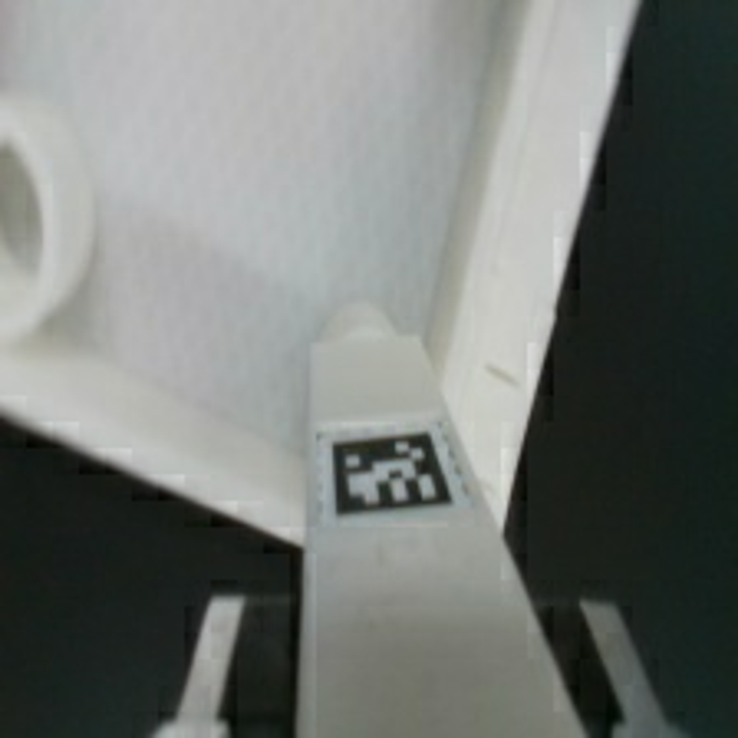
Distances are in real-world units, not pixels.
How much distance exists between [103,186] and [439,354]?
10.4cm

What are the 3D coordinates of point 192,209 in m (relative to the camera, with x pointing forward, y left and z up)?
(0.159, 0.055, 0.026)

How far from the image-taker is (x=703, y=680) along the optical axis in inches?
8.52

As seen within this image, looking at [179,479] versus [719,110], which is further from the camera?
[719,110]

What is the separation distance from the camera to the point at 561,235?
0.15 metres

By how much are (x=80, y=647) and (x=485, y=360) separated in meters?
0.15

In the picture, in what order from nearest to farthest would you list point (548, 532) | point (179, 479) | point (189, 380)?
point (179, 479) < point (189, 380) < point (548, 532)

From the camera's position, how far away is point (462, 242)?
6.13 inches

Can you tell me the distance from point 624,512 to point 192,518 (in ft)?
0.52

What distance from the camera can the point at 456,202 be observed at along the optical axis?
0.548ft

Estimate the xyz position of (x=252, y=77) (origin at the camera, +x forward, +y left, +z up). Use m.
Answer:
(0.156, 0.037, 0.048)

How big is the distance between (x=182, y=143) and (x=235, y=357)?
0.130ft

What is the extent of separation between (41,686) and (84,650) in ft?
0.06

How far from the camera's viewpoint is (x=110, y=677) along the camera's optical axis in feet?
0.60

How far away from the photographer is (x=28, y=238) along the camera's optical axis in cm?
15.2

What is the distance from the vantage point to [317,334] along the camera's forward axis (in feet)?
0.56

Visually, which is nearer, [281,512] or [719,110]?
[281,512]

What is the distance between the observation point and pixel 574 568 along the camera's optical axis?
200 millimetres

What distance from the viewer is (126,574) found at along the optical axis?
0.584 ft

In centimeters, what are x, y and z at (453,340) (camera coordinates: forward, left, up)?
(15.1, -2.3, 0.4)

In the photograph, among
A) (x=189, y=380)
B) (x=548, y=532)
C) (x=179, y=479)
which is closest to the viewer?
(x=179, y=479)

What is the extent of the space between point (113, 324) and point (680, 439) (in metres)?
0.20

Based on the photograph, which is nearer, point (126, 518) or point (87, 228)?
point (87, 228)
